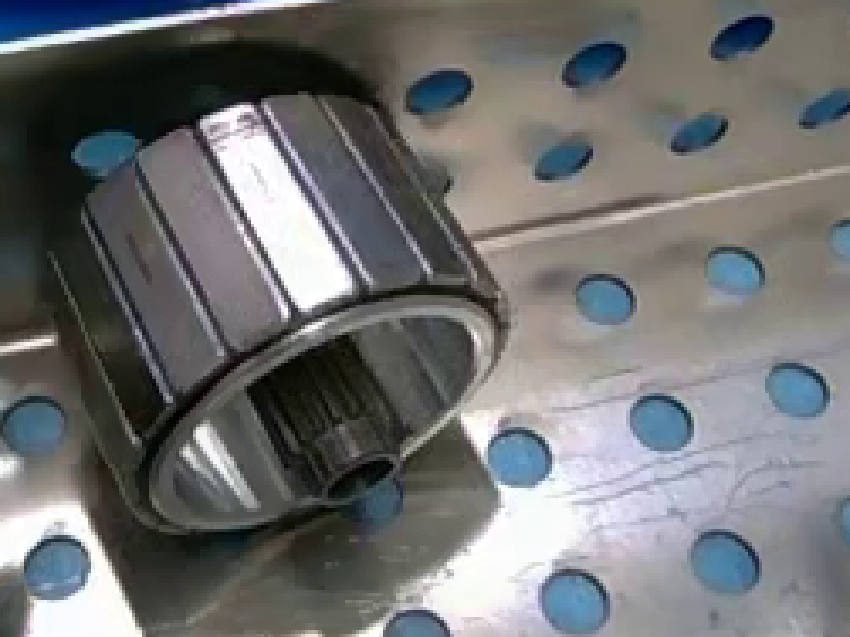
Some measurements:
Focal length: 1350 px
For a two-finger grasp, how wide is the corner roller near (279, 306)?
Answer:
about 3.2 cm
